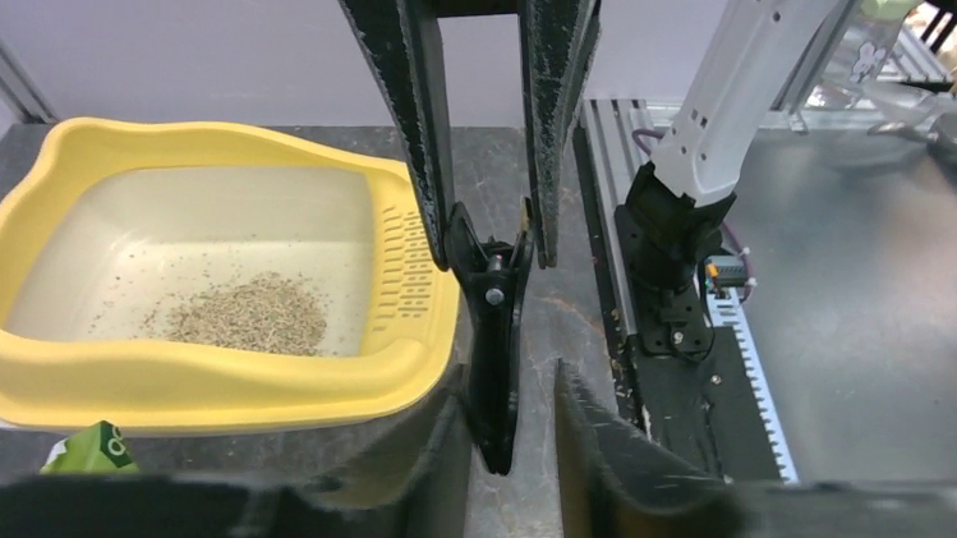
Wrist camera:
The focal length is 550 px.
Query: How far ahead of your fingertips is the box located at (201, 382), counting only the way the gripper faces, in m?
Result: About 0.122 m.
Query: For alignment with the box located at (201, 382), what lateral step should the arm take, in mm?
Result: 219 mm to the left.
